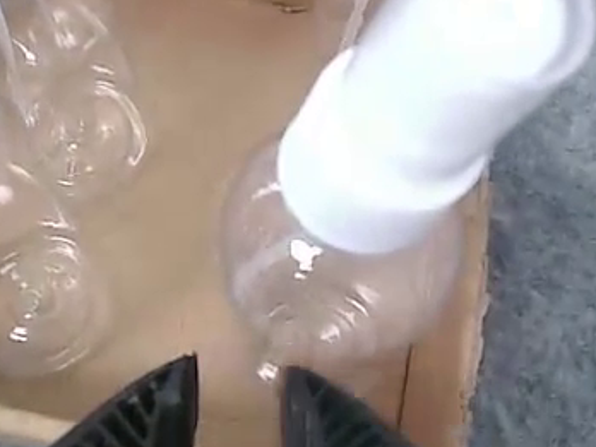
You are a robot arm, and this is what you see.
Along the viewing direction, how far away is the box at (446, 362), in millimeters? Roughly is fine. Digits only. 172
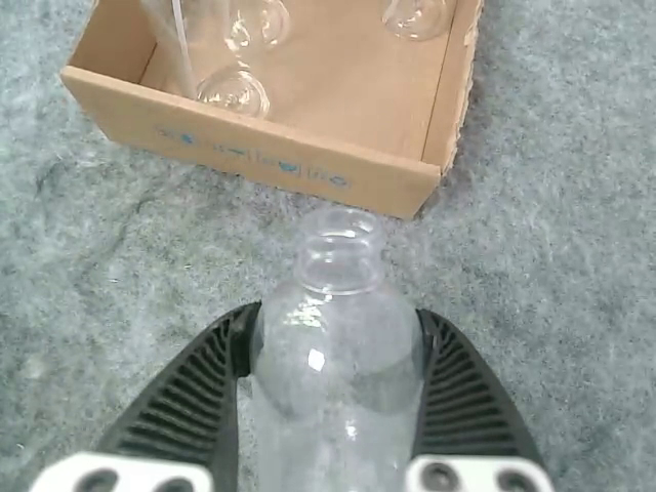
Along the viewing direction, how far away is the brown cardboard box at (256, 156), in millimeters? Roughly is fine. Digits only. 196
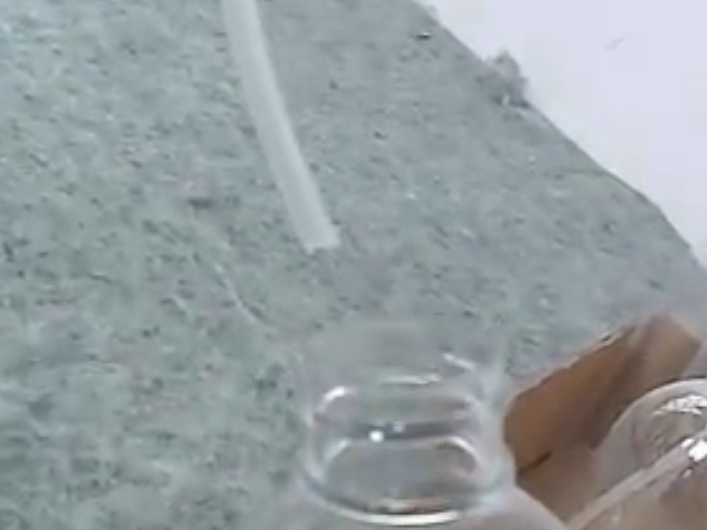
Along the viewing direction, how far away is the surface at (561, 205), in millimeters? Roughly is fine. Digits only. 440
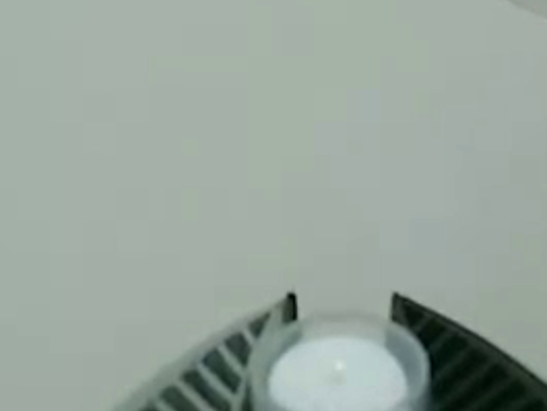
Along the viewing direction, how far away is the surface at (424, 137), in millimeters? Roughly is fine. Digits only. 512
